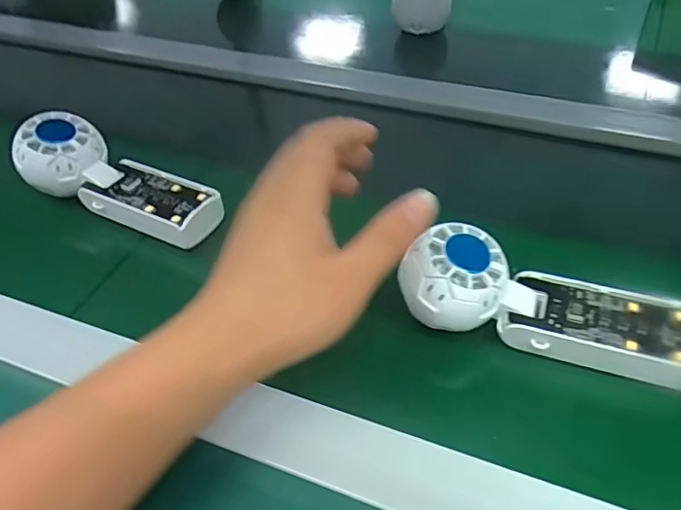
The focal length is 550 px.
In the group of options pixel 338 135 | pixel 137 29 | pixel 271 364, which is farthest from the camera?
pixel 137 29

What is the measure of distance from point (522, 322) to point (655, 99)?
67.9 centimetres

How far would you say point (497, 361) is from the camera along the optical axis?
351 millimetres

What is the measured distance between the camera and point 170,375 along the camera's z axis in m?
0.244

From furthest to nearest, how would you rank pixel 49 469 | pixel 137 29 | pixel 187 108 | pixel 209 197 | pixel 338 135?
pixel 137 29
pixel 187 108
pixel 209 197
pixel 338 135
pixel 49 469

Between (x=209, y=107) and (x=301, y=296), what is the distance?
1.708ft

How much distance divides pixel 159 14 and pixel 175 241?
1.588m

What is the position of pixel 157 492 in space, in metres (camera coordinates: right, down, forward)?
(-0.092, 0.121, 0.287)

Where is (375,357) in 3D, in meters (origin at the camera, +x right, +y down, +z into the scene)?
(0.023, 0.065, 0.346)

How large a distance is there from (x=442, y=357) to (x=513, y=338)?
5.7cm

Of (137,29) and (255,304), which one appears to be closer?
(255,304)

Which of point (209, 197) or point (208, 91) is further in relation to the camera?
point (208, 91)

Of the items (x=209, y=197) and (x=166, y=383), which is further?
(x=209, y=197)

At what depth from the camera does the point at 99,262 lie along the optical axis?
18.55 inches

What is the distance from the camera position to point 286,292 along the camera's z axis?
0.844 feet

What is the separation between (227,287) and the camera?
0.891 feet

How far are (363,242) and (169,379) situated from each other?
106 millimetres

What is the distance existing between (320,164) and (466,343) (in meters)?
0.151

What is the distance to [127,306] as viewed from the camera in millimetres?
429

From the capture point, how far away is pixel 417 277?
30.7 centimetres

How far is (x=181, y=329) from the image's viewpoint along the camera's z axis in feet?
0.861

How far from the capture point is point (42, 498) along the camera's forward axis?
227 mm

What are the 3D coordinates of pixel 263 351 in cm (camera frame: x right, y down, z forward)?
(-3.5, 4.5, 26.0)
